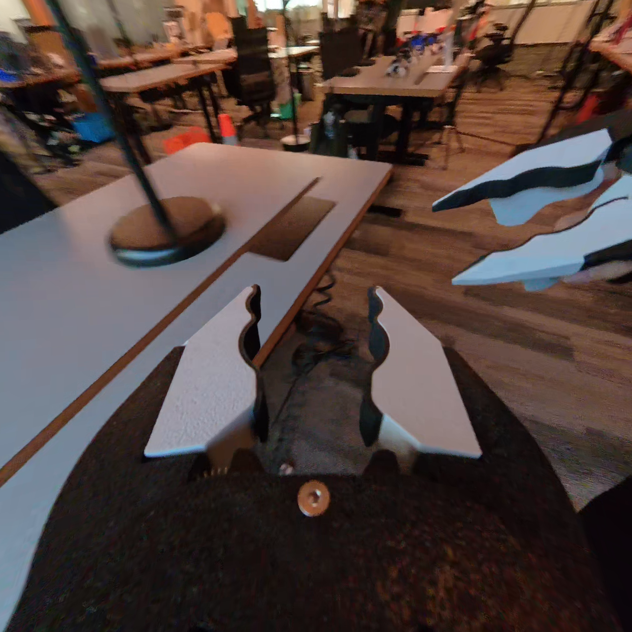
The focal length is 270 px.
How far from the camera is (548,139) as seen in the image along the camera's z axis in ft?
0.589

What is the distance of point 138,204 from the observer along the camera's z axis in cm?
70.3

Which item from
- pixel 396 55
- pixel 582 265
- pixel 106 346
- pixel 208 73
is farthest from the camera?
pixel 208 73

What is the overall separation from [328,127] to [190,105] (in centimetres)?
466.2

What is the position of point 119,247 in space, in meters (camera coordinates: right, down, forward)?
(-0.385, -0.134, 0.521)

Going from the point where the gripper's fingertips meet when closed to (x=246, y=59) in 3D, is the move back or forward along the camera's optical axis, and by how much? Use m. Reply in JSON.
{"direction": "forward", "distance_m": 2.888}

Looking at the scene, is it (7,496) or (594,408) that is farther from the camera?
(594,408)

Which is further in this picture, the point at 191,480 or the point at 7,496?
the point at 7,496

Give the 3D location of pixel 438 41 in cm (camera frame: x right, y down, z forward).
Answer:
(120.0, -268.9, 259.5)

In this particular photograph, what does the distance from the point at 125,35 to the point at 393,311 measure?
5368mm

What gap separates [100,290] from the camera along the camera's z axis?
1.581 feet

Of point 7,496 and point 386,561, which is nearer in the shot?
point 386,561

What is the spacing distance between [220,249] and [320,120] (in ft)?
5.473

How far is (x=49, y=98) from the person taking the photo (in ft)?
10.636

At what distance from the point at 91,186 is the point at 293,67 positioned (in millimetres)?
3715

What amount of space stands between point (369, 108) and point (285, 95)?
2.475 m

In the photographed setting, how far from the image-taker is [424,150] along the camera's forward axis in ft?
9.718

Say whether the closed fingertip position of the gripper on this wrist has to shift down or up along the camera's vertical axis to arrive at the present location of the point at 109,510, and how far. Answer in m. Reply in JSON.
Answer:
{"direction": "down", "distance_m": 0.052}

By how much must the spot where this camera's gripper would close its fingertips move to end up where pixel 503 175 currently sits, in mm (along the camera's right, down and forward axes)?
(130, -83, 31)

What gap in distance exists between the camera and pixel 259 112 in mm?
3639

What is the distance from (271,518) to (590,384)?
1.641 m

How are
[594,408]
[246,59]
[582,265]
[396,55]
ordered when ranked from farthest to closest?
[246,59]
[396,55]
[594,408]
[582,265]

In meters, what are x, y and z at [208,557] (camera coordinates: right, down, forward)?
(-0.017, 0.039, 0.043)

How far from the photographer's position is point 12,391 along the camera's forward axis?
35.6 centimetres

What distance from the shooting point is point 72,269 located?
526 mm

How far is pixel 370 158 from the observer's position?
1.902 metres

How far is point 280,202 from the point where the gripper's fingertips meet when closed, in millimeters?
598
